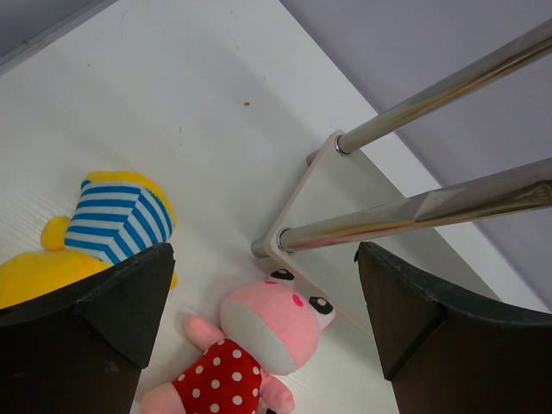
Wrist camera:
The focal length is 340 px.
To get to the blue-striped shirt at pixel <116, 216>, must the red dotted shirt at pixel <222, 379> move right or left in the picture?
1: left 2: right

1

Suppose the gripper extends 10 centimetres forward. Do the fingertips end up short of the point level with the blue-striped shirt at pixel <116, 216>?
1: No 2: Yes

1

